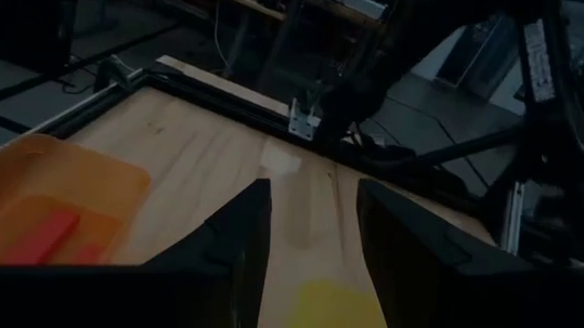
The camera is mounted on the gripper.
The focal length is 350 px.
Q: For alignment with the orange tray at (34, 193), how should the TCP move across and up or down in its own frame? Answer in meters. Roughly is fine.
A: Move 0.27 m left and 0.12 m down.
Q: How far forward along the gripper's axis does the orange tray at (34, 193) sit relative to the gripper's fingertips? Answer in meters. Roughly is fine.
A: 0.22 m forward.
